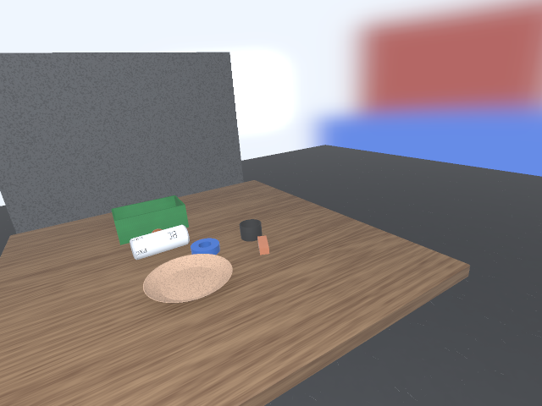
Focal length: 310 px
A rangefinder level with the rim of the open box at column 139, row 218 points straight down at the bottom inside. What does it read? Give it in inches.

2.6 in

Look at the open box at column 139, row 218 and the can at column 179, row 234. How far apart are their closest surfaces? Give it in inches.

3.1 in

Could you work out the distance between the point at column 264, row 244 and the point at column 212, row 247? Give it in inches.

4.9 in

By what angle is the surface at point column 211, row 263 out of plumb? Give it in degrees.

64°

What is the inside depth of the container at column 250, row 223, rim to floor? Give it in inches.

1.4 in

